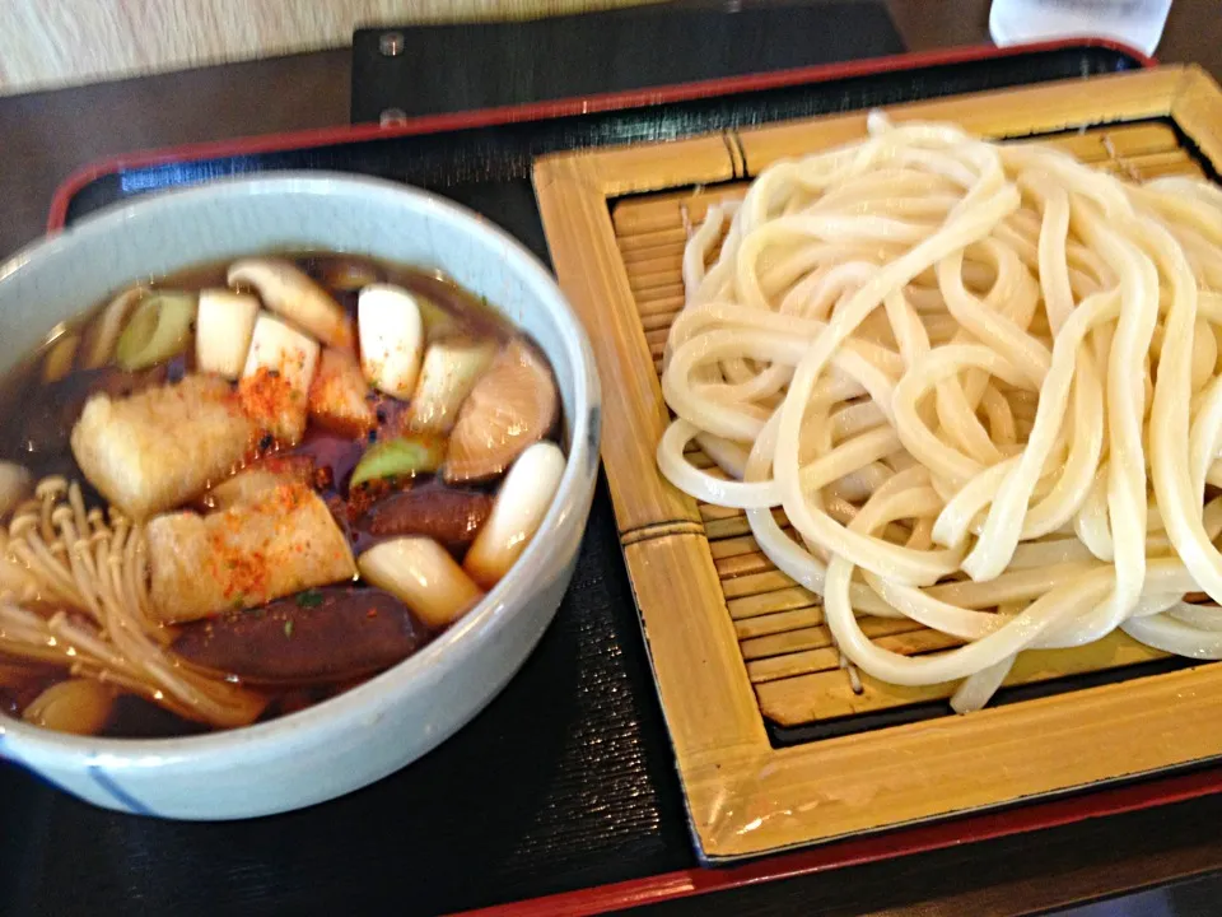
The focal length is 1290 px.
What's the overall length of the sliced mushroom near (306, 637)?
About 0.057 m
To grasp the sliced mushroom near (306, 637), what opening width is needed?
About 0.020 m
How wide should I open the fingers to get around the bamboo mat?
About 0.172 m
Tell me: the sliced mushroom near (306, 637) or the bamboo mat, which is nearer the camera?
The sliced mushroom
